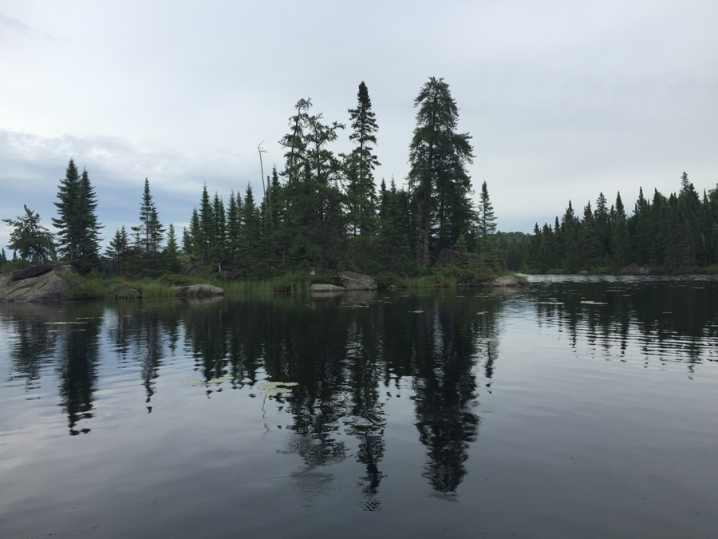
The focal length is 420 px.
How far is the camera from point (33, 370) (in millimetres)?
10430

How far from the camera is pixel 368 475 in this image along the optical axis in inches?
183

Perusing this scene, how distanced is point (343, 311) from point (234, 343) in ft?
31.0

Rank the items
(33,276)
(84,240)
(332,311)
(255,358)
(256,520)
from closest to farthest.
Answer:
1. (256,520)
2. (255,358)
3. (332,311)
4. (33,276)
5. (84,240)

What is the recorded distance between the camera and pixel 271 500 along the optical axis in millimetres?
4199

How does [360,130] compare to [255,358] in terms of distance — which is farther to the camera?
[360,130]

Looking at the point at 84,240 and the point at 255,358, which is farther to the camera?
the point at 84,240

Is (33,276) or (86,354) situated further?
(33,276)

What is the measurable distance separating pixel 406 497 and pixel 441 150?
56.5m

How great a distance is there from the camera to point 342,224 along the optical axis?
47.1 metres

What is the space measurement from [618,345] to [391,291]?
32447mm

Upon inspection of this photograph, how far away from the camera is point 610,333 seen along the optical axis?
13.8 meters

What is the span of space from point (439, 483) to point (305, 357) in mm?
6923

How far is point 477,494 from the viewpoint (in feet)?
13.7

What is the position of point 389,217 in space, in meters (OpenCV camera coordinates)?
(4.34, -7.32, 59.38)

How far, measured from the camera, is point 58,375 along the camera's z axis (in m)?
9.80

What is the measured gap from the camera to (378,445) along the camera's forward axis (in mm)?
5426

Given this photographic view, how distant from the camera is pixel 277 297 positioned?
1471 inches

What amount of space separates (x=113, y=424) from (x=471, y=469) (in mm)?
5427

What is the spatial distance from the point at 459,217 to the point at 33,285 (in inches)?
2061

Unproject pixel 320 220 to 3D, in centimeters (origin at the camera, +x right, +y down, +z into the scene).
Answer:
(-425, -535, 4619)

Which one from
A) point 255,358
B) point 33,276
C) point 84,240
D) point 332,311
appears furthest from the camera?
point 84,240

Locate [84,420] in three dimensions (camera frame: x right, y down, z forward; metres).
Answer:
(-4.42, 2.43, 6.77)
